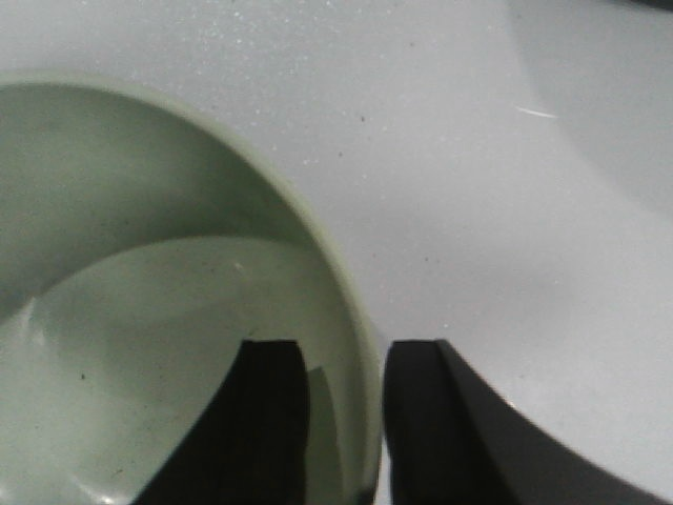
the surface at (371, 279) distance from viewpoint: 15.7 centimetres
depth reading for the surface at (514, 196): 15.4 centimetres
z offset the surface at (456, 248) from the surface at (366, 477): 3.6 centimetres
the surface at (73, 66)/the surface at (433, 443) farther from lens: the surface at (73, 66)
the surface at (386, 34) depth (from camera): 15.7 centimetres
the surface at (371, 279) to the surface at (514, 196) dist: 4.9 centimetres
